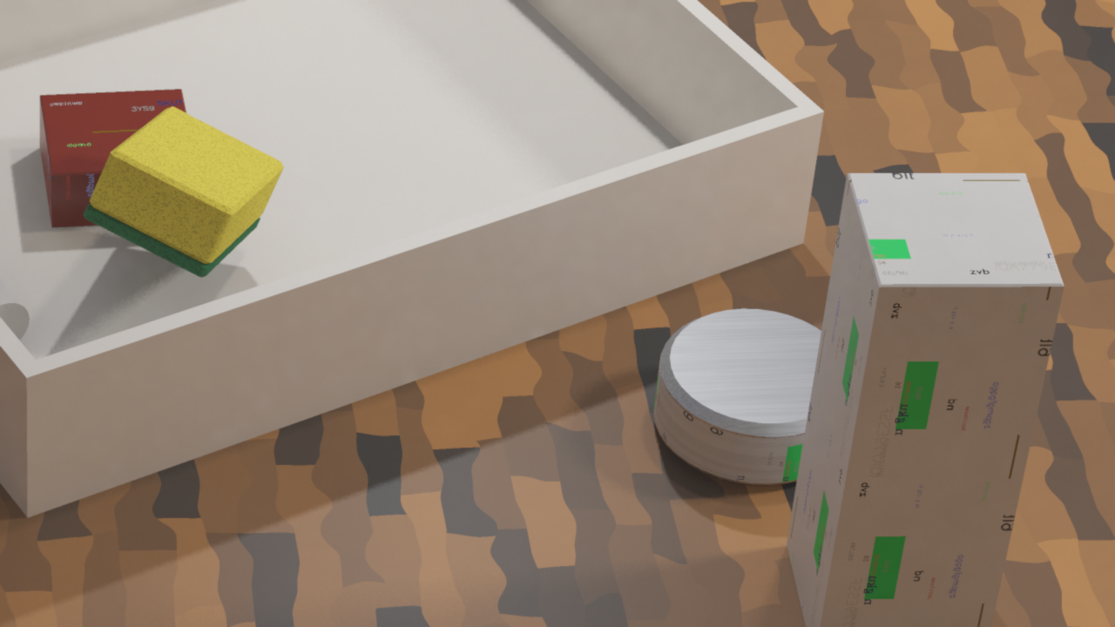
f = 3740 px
What's the depth to the box near 922,400? [meters] Tell me briefly. About 1.43 m from the camera.
is the surface at 259,394 further away than 1 m from cam
Return a boolean. True
What distance is the sponge near 184,191 from the camera at? [meters] Tell me briefly. Roughly 1.58 m from the viewpoint.
From where this photo was taken, how far away is the surface at 170,296? [meters] Answer in a sentence. The depth is 1.66 m.
Depth to the can near 738,394, please. [meters] Answer in a sentence. Its depth is about 1.59 m.
Depth to the surface at 1079,304, please. [meters] Tell me briefly. Approximately 1.71 m.
Along the viewing direction, how far away is the surface at 585,225? [meters] Answer in a sentence. Its depth is about 1.64 m.
Let me know the depth of the surface at 227,371. [meters] Tell me briefly. Roughly 1.56 m.
